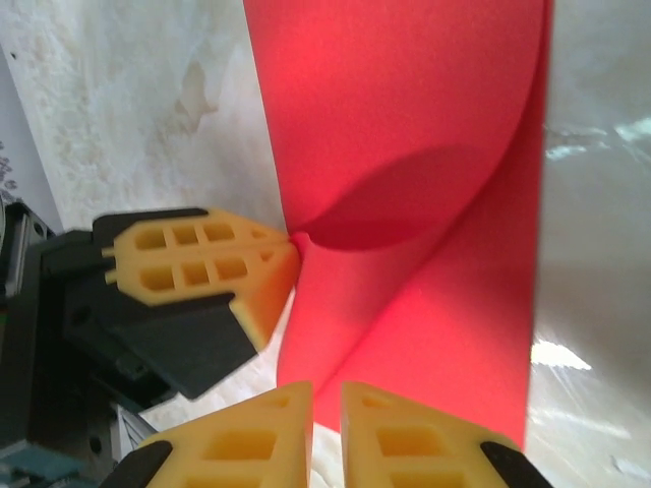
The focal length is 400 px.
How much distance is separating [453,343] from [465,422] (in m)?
0.05

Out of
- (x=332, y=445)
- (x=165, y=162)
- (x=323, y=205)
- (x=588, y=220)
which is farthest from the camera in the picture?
(x=165, y=162)

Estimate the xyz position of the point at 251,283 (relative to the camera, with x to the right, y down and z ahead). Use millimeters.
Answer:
(-24, 11, 128)

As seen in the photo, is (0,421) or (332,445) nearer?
(0,421)

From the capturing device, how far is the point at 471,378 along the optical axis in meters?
0.11

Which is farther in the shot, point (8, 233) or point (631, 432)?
point (8, 233)

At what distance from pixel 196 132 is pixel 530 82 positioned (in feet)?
0.52

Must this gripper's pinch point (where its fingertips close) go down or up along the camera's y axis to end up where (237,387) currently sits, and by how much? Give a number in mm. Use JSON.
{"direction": "down", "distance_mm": 51}

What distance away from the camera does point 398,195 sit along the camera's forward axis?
0.383 ft

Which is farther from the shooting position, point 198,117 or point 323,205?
point 198,117

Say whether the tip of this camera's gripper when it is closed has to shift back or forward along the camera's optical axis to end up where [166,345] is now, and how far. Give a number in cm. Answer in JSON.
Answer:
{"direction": "forward", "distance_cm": 2.1}

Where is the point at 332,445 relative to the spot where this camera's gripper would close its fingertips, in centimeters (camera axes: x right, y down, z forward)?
(0.2, 5.5, 8.8)

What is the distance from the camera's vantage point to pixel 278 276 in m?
0.14

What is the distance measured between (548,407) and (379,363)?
0.184 feet

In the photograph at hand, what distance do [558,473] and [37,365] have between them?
5.32 inches

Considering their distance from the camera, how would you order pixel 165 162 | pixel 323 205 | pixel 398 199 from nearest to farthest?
1. pixel 398 199
2. pixel 323 205
3. pixel 165 162

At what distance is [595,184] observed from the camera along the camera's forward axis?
0.261 ft

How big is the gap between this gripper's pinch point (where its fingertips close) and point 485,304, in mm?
48

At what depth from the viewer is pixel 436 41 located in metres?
0.10

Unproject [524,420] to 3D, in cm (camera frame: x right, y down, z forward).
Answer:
(5.3, 4.6, 10.5)

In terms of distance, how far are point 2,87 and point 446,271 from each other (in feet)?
2.27

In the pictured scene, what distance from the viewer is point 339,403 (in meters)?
0.17

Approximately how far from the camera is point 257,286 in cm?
12.8

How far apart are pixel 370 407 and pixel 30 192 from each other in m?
0.66

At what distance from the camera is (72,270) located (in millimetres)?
119

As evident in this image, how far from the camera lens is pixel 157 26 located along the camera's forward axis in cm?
19.8

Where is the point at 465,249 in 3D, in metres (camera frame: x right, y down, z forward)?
(0.037, 0.000, 0.105)
